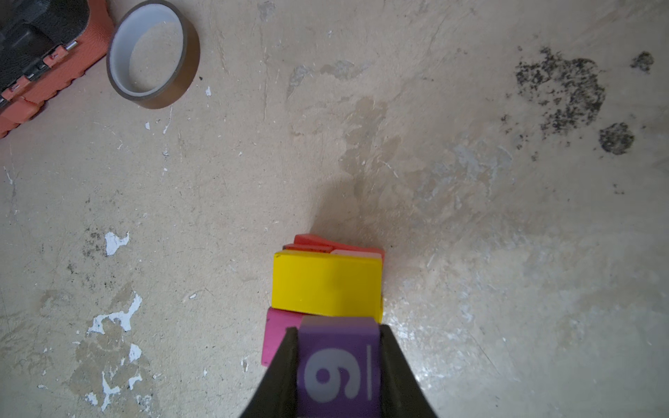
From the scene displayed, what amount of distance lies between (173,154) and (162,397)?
202 millimetres

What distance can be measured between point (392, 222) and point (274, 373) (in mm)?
126

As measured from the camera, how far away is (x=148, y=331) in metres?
0.21

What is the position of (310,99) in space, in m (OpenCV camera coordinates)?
(-0.019, -0.084, 0.195)

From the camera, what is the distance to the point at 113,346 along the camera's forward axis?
220 millimetres

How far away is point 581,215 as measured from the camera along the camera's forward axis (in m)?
0.15

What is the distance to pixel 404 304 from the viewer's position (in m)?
0.17

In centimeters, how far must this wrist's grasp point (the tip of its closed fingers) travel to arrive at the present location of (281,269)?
4.6

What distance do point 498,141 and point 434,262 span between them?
0.09 m

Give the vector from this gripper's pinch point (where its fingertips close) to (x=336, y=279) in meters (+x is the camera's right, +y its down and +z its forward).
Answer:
(0.002, -0.016, 0.026)

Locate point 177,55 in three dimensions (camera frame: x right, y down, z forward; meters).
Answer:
(-0.151, -0.138, 0.227)

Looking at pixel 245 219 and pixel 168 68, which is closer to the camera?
pixel 245 219

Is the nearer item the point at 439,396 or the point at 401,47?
the point at 439,396

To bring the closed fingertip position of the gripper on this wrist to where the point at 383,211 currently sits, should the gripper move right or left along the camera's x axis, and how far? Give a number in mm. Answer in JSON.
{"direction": "right", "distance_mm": 38}

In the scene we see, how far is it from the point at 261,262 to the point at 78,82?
27.9 cm

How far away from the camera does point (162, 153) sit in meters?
0.22

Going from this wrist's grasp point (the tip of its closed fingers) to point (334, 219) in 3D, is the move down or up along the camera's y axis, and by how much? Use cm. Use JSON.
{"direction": "up", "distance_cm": 4.2}

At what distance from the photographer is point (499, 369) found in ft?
0.51

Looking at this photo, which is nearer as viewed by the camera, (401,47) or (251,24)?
(401,47)

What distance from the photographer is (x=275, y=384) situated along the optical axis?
0.219ft

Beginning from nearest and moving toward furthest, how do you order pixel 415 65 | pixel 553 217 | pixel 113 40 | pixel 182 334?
1. pixel 553 217
2. pixel 415 65
3. pixel 182 334
4. pixel 113 40

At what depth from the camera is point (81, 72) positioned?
0.25m

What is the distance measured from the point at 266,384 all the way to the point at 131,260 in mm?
233

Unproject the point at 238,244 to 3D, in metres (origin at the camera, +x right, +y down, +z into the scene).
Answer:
(-0.081, 0.029, 0.200)

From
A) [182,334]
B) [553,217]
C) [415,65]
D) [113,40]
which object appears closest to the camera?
[553,217]

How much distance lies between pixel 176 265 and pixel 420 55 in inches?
10.32

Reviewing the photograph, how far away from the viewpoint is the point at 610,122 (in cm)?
15.1
